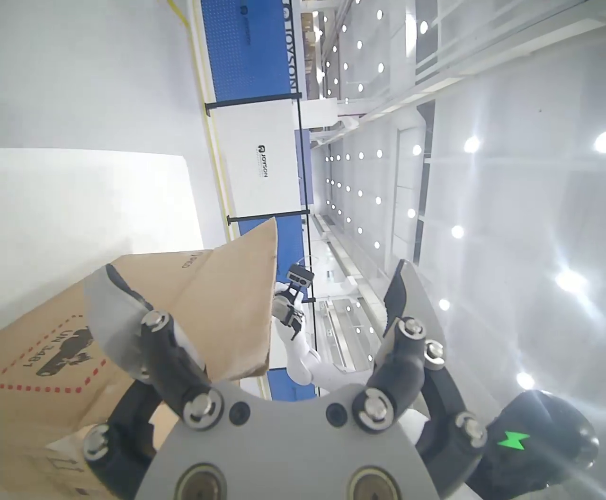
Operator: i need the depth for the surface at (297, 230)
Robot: Roughly 123.5 inches.
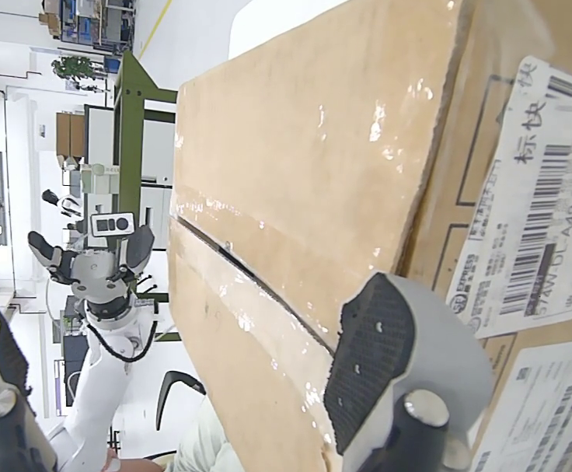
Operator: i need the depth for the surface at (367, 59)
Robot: Roughly 4.9 inches.
